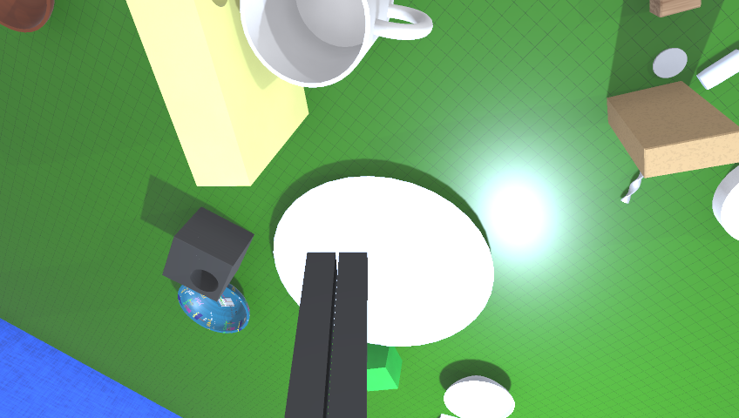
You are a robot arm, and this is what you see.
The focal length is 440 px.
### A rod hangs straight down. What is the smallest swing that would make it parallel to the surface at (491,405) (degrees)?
47°

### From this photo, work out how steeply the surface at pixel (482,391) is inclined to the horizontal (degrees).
1°

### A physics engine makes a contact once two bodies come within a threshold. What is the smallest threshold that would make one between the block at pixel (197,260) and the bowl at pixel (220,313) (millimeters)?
8 mm

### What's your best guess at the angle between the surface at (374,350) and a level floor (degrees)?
90°

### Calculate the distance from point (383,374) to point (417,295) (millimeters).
122 mm

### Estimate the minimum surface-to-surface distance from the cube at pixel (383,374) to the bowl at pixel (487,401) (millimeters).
65 mm

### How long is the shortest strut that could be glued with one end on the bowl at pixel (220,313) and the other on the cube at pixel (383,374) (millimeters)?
155 mm

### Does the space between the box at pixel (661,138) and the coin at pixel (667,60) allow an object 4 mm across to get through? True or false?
true

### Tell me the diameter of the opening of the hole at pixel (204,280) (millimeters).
35 mm

